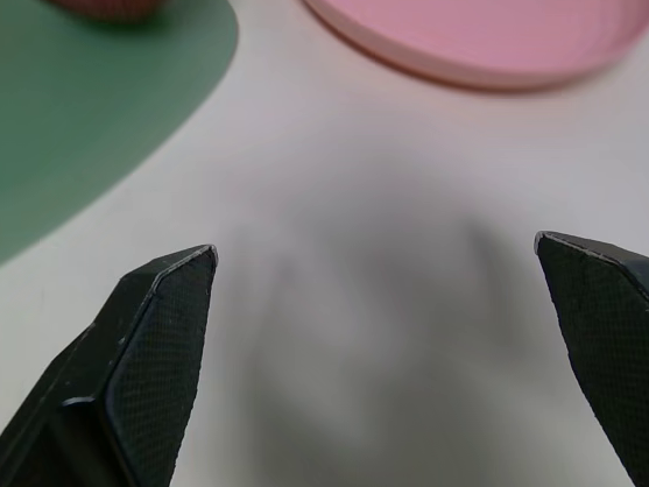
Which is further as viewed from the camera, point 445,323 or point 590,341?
point 445,323

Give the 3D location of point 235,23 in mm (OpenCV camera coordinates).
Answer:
(-40, -99, 204)

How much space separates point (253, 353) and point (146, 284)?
0.06 m

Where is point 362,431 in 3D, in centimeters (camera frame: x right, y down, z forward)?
(1.0, 5.1, 12.5)

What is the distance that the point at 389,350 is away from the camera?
5.41 inches

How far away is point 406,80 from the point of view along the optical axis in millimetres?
199

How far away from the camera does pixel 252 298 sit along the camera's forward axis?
0.460ft

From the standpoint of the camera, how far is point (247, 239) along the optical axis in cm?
15.1

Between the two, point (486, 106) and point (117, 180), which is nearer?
point (117, 180)

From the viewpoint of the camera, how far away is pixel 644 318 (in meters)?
0.07

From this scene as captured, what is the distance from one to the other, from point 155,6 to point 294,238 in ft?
0.35

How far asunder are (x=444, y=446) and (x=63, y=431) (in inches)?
3.78

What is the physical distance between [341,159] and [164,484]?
12.8cm

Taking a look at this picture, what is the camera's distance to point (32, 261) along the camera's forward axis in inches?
5.52

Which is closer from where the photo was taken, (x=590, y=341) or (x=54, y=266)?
(x=590, y=341)

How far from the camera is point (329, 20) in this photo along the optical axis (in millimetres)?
201

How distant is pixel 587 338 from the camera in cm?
8.2

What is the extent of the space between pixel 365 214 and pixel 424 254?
0.081 ft

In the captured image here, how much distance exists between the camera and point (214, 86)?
0.18 metres

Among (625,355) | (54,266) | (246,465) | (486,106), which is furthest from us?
(486,106)

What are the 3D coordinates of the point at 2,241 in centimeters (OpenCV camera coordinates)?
(-9.9, -0.1, 14.1)

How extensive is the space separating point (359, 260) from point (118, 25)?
0.472ft

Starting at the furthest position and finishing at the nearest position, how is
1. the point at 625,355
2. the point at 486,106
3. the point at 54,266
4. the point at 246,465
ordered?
the point at 486,106, the point at 54,266, the point at 246,465, the point at 625,355
